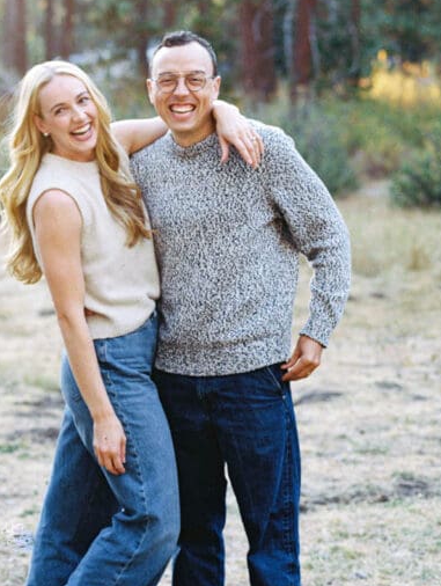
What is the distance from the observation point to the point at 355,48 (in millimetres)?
20385

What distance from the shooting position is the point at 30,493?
5705 millimetres

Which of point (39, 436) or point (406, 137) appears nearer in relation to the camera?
point (39, 436)

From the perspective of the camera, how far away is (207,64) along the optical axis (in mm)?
3358

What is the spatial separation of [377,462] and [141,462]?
9.39 feet

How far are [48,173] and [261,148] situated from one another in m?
0.53

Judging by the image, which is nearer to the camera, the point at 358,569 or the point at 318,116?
the point at 358,569

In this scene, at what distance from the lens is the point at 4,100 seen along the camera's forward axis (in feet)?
13.3

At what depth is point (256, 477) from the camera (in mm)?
3452

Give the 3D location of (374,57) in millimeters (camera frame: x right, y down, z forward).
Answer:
(2437, -3734, 21299)

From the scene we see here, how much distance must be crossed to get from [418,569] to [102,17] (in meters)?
23.1

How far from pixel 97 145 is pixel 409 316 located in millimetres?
6138

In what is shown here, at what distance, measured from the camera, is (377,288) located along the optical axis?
33.2 feet

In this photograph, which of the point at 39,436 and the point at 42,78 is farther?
the point at 39,436

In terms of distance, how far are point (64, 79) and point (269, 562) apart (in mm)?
1346

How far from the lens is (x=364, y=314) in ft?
30.7

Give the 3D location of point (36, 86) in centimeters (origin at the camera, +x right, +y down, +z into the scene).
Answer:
(-46, -51, 329)

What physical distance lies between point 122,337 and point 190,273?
0.24m

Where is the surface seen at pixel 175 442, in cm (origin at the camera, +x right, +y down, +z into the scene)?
(-12, 39, 352)

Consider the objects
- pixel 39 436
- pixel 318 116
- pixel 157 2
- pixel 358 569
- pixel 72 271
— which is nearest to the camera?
pixel 72 271

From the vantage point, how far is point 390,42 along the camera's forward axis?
121 ft

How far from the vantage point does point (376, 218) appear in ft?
43.5

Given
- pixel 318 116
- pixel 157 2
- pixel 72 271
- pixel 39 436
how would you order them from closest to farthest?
pixel 72 271, pixel 39 436, pixel 318 116, pixel 157 2
